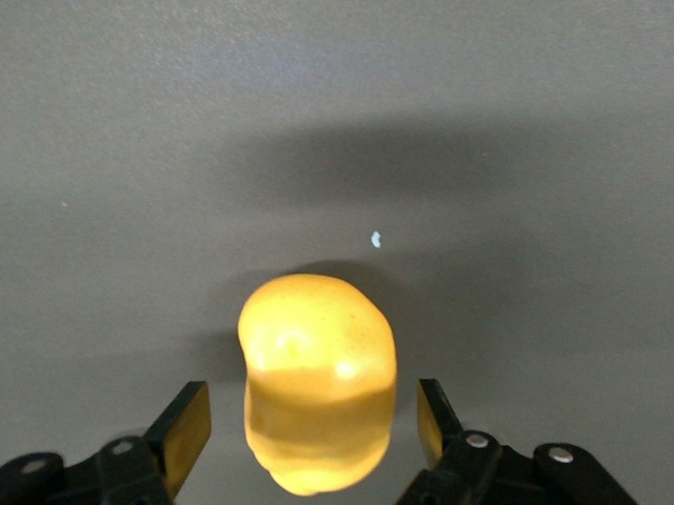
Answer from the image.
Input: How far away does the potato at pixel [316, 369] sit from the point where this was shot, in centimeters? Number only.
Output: 13.5
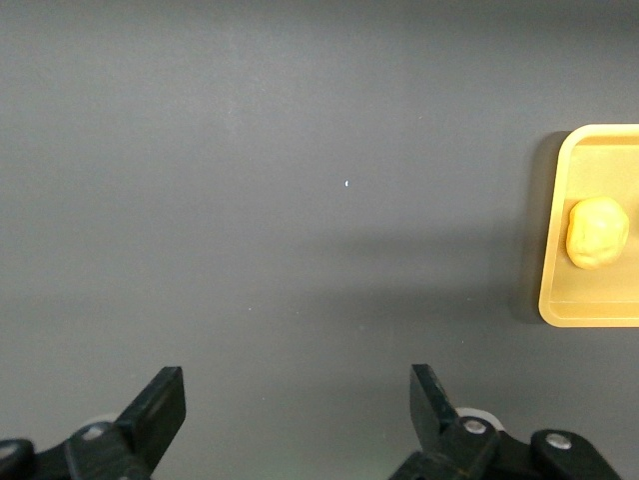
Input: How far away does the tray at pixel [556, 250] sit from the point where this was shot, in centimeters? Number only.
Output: 50.7
